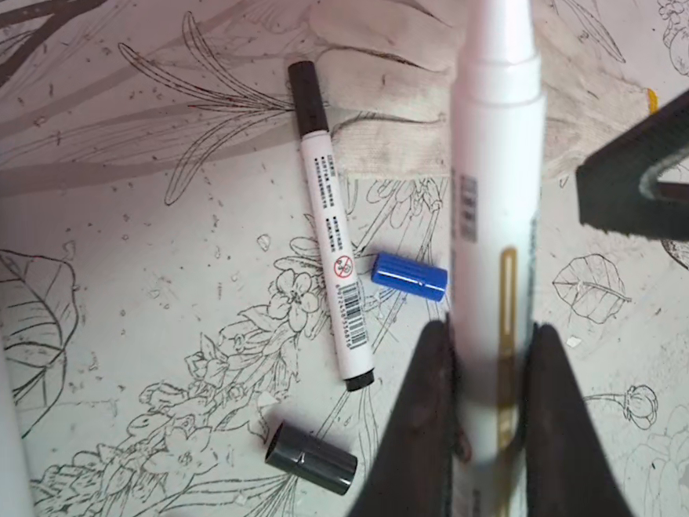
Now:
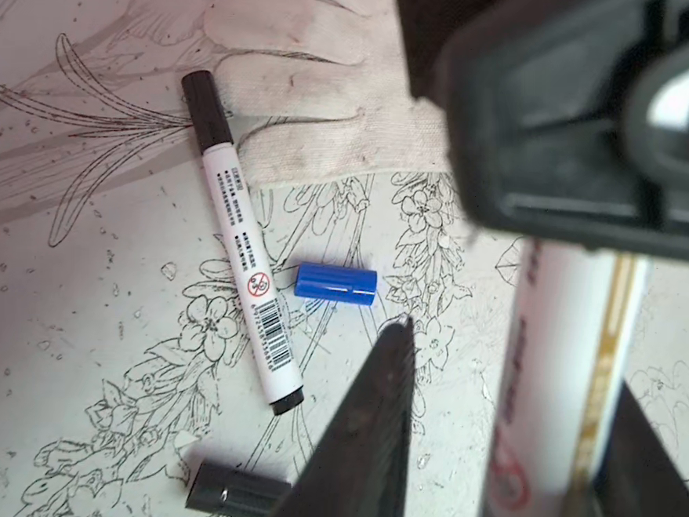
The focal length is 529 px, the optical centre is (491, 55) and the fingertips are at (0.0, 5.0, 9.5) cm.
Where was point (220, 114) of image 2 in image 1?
[319, 103]
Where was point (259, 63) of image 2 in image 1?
[356, 59]
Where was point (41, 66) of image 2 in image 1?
[169, 39]
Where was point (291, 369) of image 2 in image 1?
[366, 350]
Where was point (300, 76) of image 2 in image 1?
[391, 76]
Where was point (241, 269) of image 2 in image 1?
[328, 250]
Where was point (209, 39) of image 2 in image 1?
[313, 32]
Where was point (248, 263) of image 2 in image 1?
[336, 246]
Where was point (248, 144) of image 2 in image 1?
[340, 134]
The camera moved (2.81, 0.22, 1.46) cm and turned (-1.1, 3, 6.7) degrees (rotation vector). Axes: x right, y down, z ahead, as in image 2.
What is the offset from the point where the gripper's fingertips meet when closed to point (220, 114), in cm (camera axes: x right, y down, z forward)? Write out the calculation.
Match in image 1: (319, 103)
Lens distortion: small
Corrected for the turn = (319, 103) rotated by (1.1, -3, -6.7) degrees = (295, 115)
Shift in x = 295 - 220 = 75 px
Pixels from centre = 295 - 491 = -196 px
Depth = (focal length * move right - pixels from centre * move ahead) / shift = (529 * 2.81 - (-196) * 1.46) / 75 = (1486.49 - (-286.16)) / 75 = 1772.65 / 75 = 23.6 cm
Right of the camera = (x - centre x) * depth / focal length = (220 - 491) * 23.6 / 529 = -12.1 cm
Down from the camera = (y - centre y) * depth / focal length = (114 - 55) * 23.6 / 529 = 2.6 cm
From the fingertips = (right, down, depth) - fingertips = (-12.1, 2.6, 23.6) - (0.0, 5.0, 9.5) = (-12.1, -2.4, 14.1) cm
Between the fingers? no
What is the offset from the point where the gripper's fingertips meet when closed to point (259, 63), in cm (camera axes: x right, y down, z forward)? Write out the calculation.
Match in image 1: (356, 59)
Lens distortion: small
Corrected for the turn = (356, 59) rotated by (1.1, -3, -6.7) degrees = (327, 66)
Shift in x = 327 - 259 = 68 px
Pixels from centre = 327 - 491 = -164 px
Depth = (focal length * move right - pixels from centre * move ahead) / shift = (529 * 2.81 - (-164) * 1.46) / 68 = (1486.49 - (-239.44)) / 68 = 1725.93 / 68 = 25.4 cm
Right of the camera = (x - centre x) * depth / focal length = (259 - 491) * 25.4 / 529 = -11.1 cm
Down from the camera = (y - centre y) * depth / focal length = (63 - 55) * 25.4 / 529 = 0.4 cm
From the fingertips = (right, down, depth) - fingertips = (-11.1, 0.4, 25.4) - (0.0, 5.0, 9.5) = (-11.1, -4.6, 15.9) cm
Between the fingers? no
